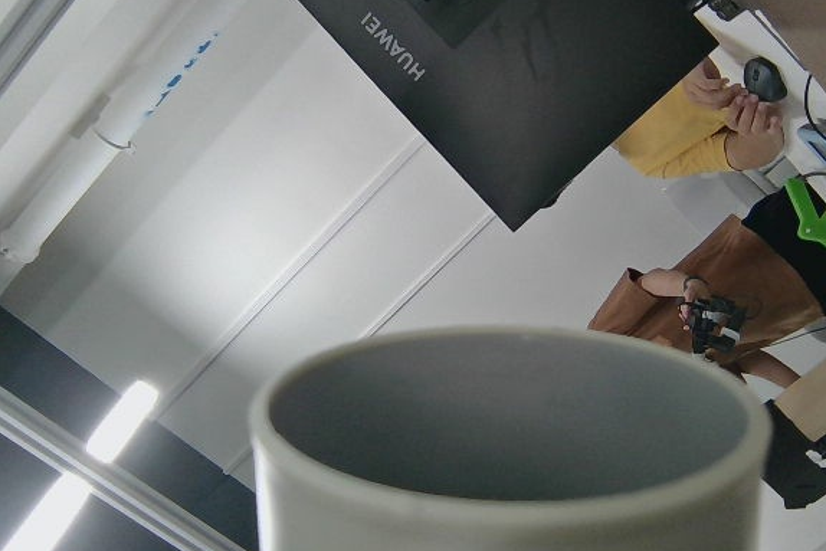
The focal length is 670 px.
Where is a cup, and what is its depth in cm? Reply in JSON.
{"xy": [451, 459], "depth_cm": 14.9}
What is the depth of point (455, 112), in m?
0.80
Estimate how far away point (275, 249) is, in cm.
278.1
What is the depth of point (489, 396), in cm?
15.0
